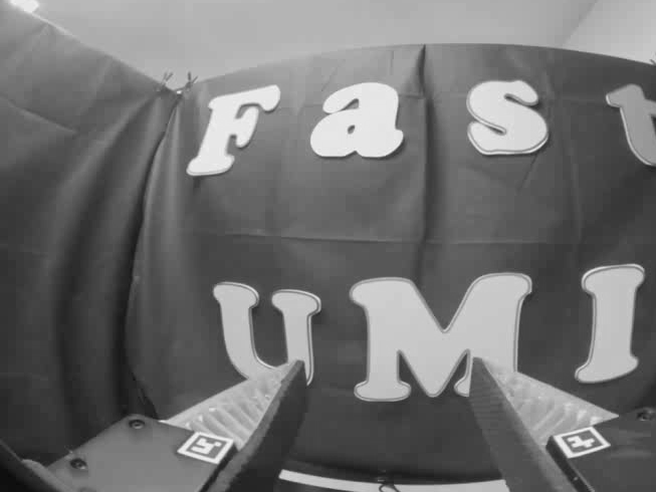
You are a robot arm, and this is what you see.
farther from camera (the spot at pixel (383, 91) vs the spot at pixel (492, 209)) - The spot at pixel (383, 91).
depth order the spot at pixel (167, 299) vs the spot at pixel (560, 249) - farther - The spot at pixel (167, 299).
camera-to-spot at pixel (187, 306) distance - 784 mm.
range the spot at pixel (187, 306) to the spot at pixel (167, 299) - 76 mm.
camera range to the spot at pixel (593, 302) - 486 mm.
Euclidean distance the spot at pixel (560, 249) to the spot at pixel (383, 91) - 609 mm.
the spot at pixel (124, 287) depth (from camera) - 829 mm.
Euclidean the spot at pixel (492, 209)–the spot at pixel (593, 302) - 310 mm.
